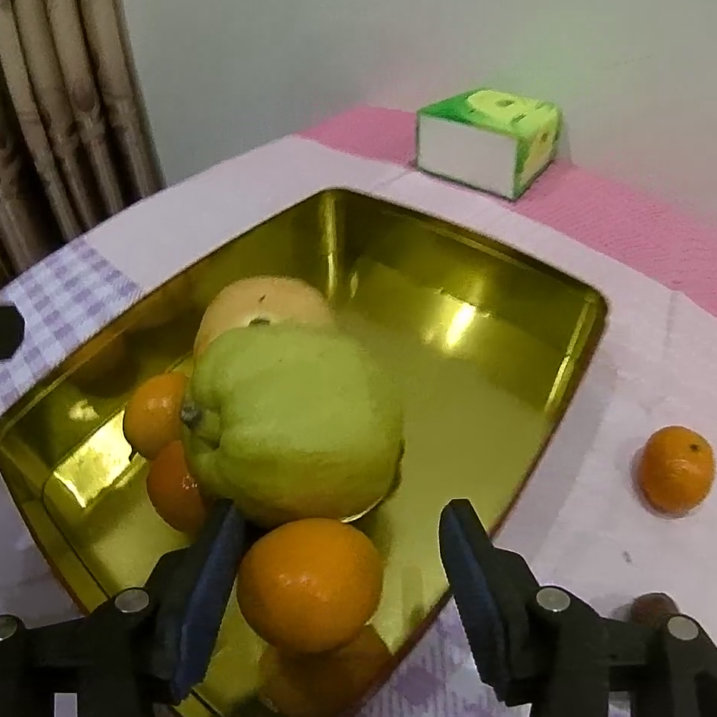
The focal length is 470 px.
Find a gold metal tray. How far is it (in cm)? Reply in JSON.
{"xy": [465, 244], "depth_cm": 23.0}
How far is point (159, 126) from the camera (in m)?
0.876
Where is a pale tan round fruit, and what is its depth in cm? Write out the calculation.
Position in the image: (260, 301)
Opposite edges: (201, 322), (320, 293)
Size in pixels = √((320 - 201)² + (322 - 293)²) = 122 px
True size ≈ 5.3 cm
Distance from the camera = focal length × true size / size in pixels = 470 × 5.3 / 122 = 20.4 cm
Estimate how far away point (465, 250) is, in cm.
23.4
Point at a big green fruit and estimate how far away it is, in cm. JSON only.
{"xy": [294, 422], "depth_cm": 11.7}
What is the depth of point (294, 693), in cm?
11.4
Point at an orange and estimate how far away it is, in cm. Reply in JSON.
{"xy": [310, 581], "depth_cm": 10.2}
